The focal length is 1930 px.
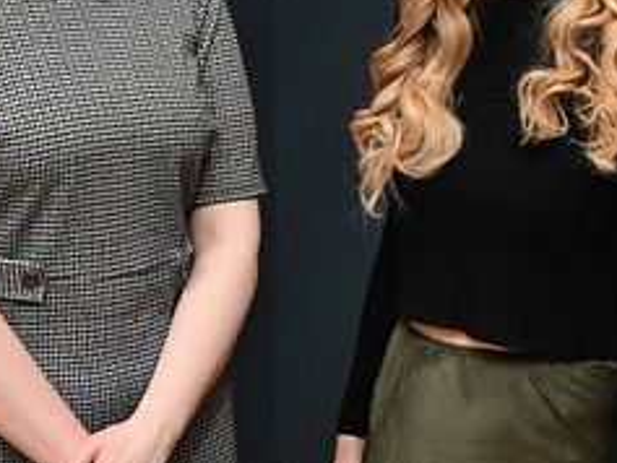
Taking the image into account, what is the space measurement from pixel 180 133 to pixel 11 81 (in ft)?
0.73

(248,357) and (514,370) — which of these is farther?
(248,357)

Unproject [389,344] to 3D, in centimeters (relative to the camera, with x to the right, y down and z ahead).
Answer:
(9, 13, 221)

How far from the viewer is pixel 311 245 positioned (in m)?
4.91

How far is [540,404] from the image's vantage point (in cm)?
204

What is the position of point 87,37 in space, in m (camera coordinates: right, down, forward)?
(-0.26, -0.23, 2.27)

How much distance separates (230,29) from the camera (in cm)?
247

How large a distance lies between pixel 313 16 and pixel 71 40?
2565 mm

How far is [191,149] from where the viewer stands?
2343mm

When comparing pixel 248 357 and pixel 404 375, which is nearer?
pixel 404 375

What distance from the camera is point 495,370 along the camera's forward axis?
81.0 inches

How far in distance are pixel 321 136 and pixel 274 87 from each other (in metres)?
0.18

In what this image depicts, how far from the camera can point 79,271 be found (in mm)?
2272

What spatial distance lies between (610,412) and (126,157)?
637mm

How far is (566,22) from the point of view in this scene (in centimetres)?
199

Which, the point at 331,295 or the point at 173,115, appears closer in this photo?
the point at 173,115

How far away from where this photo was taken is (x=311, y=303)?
4.94m

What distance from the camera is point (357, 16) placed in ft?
15.5

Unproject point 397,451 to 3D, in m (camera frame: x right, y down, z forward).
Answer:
(0.10, 0.24, 2.11)

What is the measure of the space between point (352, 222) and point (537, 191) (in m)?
2.81

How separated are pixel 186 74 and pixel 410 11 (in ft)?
1.08
